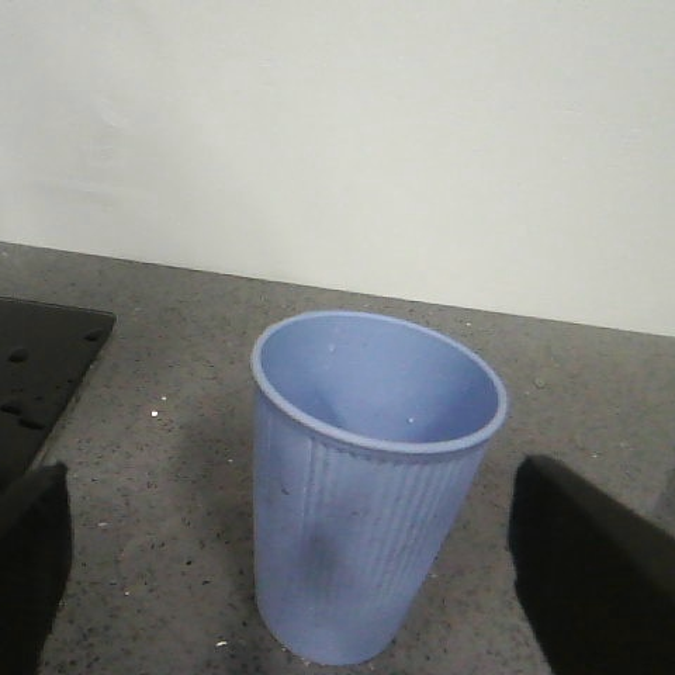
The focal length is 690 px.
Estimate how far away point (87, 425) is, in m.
0.349
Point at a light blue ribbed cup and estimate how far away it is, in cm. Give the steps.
Location: (378, 411)
Opposite edges: (263, 615), (409, 322)
Span in the image = √((409 - 263)² + (615 - 322)²) = 327 px
Actual span ≈ 11.9 cm
Distance = focal length × actual span / span in the image = 690 × 11.9 / 327 = 25.1 cm
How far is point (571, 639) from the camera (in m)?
0.097
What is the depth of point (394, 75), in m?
0.465
